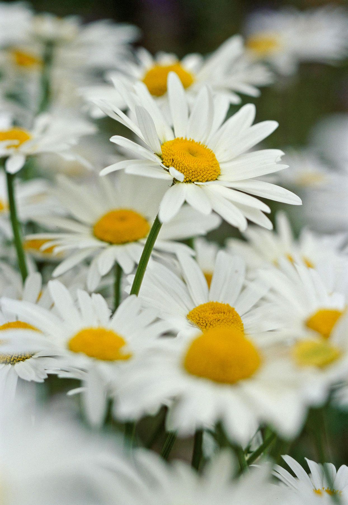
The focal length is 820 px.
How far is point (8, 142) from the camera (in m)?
0.338
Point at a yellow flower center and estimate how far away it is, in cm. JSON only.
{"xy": [222, 356], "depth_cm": 22.6}
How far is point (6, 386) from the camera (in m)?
0.268
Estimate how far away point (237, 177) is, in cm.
28.7
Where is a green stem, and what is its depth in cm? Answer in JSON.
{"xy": [15, 226], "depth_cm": 33.2}
